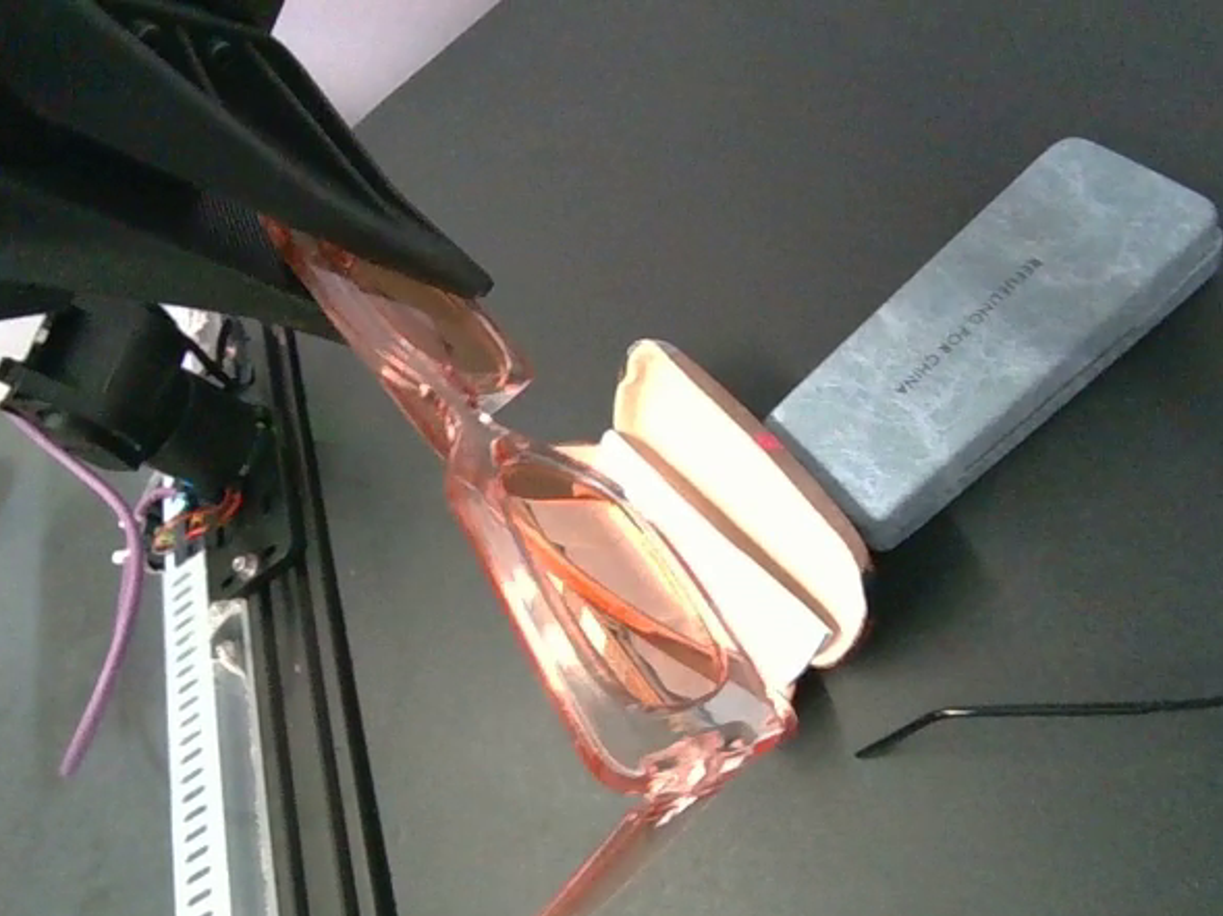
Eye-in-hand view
Query: The grey case at (x=1076, y=260) length? Roughly is fine. Reply in plain English.
Result: It's about 15 centimeters long.
Query: Find the distance between the grey case at (x=1076, y=260) and the camera. Roughly is fine. Reply in plain English.
Result: The depth is 31 centimeters.
Query: gripper aperture needed for the grey case at (x=1076, y=260)? Roughly is fine. Reply in plain English.
Result: Roughly 7 centimeters.
